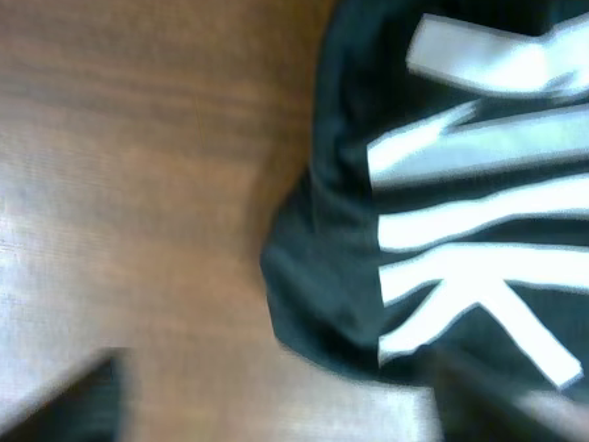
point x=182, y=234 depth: 20.5 cm
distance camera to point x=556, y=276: 16.2 cm
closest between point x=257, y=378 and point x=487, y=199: point x=487, y=199
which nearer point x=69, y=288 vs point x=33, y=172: point x=33, y=172
